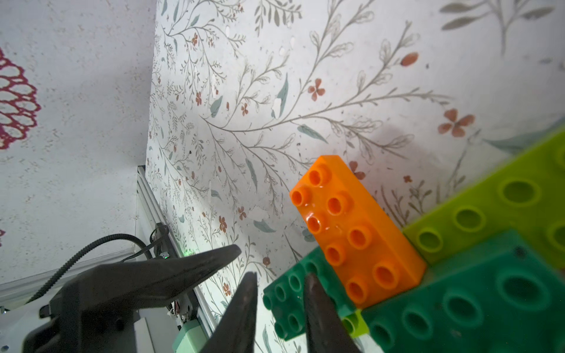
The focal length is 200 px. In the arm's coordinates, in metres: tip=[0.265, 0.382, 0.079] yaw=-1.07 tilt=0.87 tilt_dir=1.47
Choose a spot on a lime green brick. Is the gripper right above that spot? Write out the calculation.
Lime green brick: at (505, 200)
Going straight down, the gripper lands at: (301, 273)
Offset right in the image: about 0.073 m
Offset up in the image: about 0.042 m
Image right, in the arm's axes = (cos(yaw), sin(yaw)) = (cos(-1.07), sin(-1.07)) = (0.480, -0.877)
Image up, in the arm's axes = (-sin(yaw), cos(yaw)) = (0.877, 0.480)
Move = offset right * image right + offset up * image up = 0.073 * (0.480, -0.877) + 0.042 * (0.877, 0.480) = (0.072, -0.044) m
New position = tip + move = (0.265, 0.382) + (0.072, -0.044) = (0.337, 0.338) m
Distance to move = sqrt(0.072^2 + (-0.044)^2) = 0.084 m
Lined up (within 0.02 m)? 0.084 >= 0.02, so no
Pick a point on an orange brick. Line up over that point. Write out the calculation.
Orange brick: at (377, 264)
Going straight down, the gripper lands at: (301, 273)
Offset right in the image: about 0.039 m
Offset up in the image: about 0.017 m
Image right, in the arm's axes = (cos(yaw), sin(yaw)) = (cos(-1.07), sin(-1.07)) = (0.480, -0.877)
Image up, in the arm's axes = (-sin(yaw), cos(yaw)) = (0.877, 0.480)
Move = offset right * image right + offset up * image up = 0.039 * (0.480, -0.877) + 0.017 * (0.877, 0.480) = (0.034, -0.026) m
New position = tip + move = (0.265, 0.382) + (0.034, -0.026) = (0.299, 0.356) m
Distance to move = sqrt(0.034^2 + (-0.026)^2) = 0.043 m
Lined up before moving (within 0.02 m)? 0.043 >= 0.02, so no
